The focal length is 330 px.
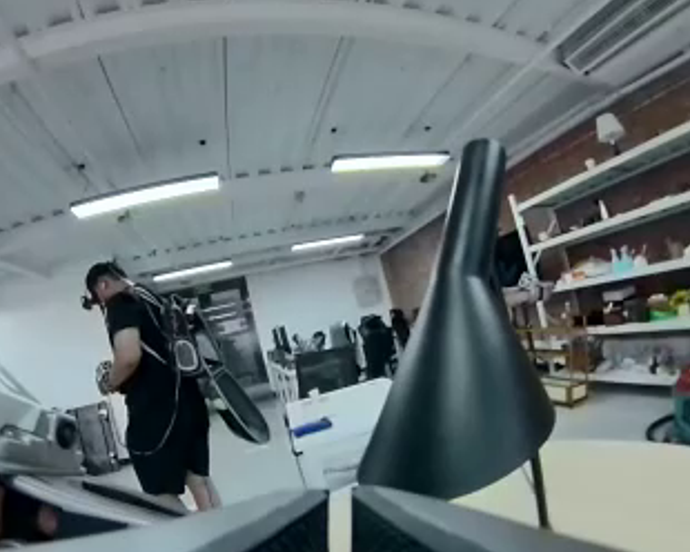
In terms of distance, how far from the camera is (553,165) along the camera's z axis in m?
3.208

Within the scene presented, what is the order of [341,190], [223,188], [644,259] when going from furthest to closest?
[341,190], [223,188], [644,259]

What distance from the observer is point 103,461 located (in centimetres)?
322.8

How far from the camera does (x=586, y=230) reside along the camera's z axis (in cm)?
245.9

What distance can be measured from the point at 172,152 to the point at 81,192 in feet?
3.246

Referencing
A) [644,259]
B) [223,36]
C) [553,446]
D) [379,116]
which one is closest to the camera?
[553,446]

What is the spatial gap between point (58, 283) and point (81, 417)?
1760mm

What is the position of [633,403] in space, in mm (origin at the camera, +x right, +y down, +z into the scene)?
(2205, 897, 1956)

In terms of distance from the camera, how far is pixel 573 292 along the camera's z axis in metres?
3.030

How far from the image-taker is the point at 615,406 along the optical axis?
2.040 metres

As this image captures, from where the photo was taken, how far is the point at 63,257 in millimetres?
3567

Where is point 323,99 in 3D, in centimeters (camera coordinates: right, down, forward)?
(-16.3, -139.1, 252.6)

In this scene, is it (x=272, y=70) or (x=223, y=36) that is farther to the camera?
(x=272, y=70)

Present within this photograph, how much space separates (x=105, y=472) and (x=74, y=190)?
3.322 metres

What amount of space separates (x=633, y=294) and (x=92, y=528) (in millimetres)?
3487

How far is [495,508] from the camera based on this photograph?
478mm

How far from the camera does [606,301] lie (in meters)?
2.538

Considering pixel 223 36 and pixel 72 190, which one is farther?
pixel 72 190

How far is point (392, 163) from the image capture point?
121.50 inches

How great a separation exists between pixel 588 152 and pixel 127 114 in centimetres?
387.7

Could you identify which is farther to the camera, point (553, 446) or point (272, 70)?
point (272, 70)

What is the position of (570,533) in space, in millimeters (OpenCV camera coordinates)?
(342, 371, 353)

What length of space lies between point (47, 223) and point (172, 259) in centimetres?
184.3
